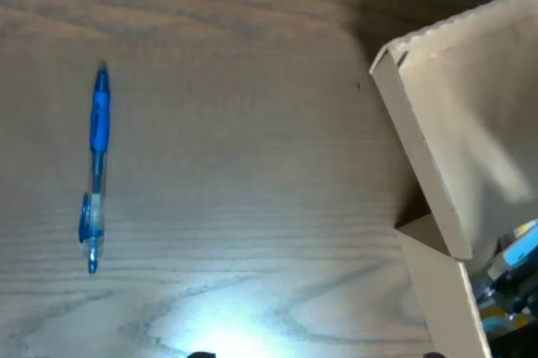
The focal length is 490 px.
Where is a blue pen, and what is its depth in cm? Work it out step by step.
Location: (92, 201)
Edge pixels: (89, 272), (100, 67)
Apparent span = sqrt((100 - 89)^2 + (272 - 67)^2) = 205 px
Actual span: about 14.5 cm
Distance = focal length * actual span / apparent span = 490 * 14.5 / 205 = 34.7 cm
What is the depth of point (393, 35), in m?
0.388
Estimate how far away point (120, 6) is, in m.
0.334
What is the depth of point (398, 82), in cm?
32.4
